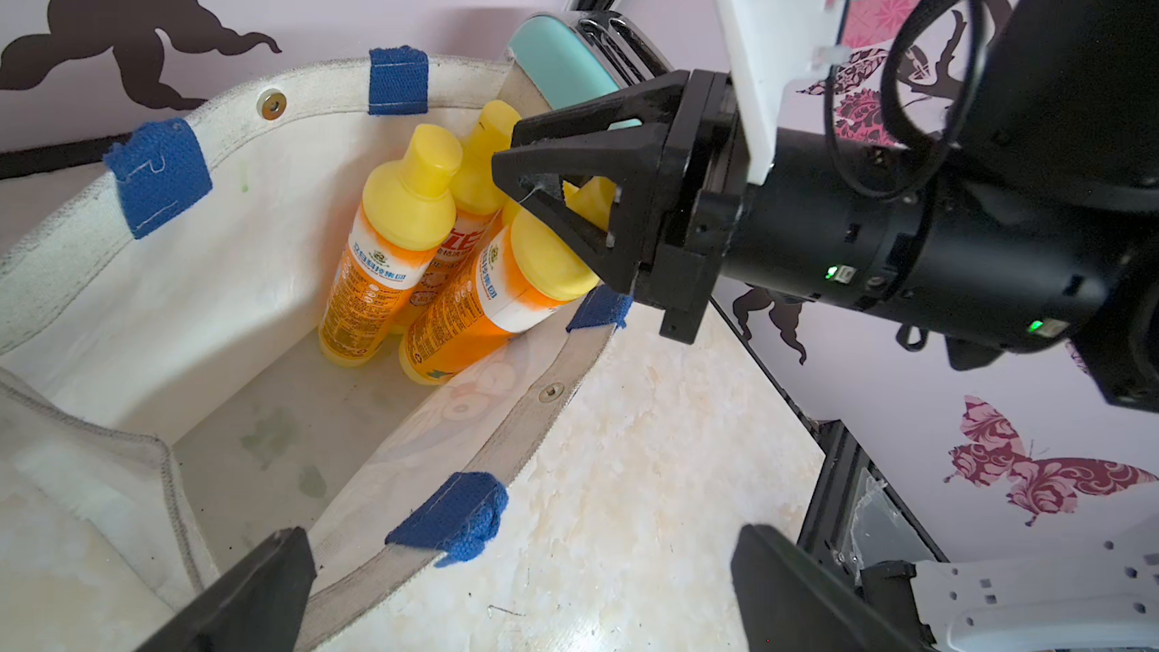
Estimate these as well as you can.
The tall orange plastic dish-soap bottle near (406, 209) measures 2.0 inches across.
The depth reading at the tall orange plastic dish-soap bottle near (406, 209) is 10.1 inches.
